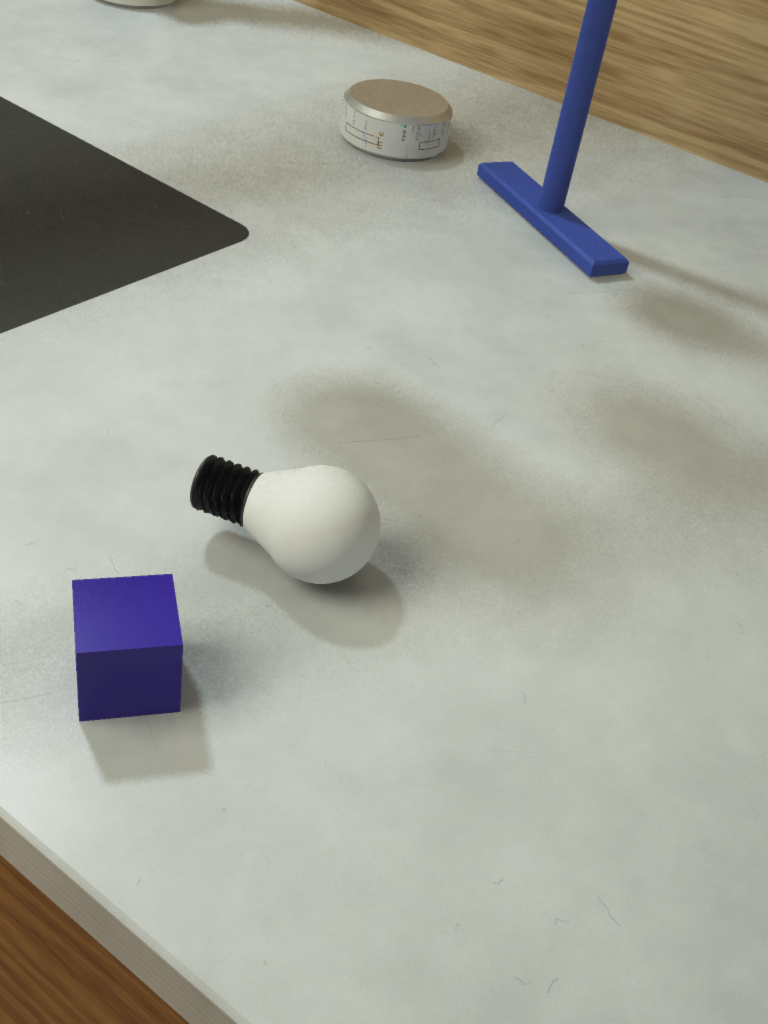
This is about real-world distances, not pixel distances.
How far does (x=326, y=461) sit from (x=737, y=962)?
29.2 cm

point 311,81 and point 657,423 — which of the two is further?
point 311,81

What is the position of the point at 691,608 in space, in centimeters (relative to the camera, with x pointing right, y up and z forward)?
(14.0, -4.4, 51.3)

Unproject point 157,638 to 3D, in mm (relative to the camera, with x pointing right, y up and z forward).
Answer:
(-81, -45, 403)

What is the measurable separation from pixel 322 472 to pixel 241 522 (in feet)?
0.141

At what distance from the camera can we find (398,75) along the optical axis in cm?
101.1

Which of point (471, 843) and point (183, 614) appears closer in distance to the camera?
point (471, 843)

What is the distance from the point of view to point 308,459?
0.557 meters

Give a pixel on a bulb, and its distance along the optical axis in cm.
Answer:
(295,515), 45.8 cm

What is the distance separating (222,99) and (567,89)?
30.2 cm

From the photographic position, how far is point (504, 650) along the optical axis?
47.5cm

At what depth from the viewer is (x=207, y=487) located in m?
0.482

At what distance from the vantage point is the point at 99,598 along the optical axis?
414 mm

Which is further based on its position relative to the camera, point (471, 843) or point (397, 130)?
point (397, 130)

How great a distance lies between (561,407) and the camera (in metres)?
0.627

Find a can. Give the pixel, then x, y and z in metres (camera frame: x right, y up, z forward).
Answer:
(395, 120), at (0.009, 0.291, 0.837)

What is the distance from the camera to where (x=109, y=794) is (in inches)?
15.49

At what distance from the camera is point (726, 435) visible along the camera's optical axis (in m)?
0.629

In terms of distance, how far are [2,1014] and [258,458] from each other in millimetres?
957
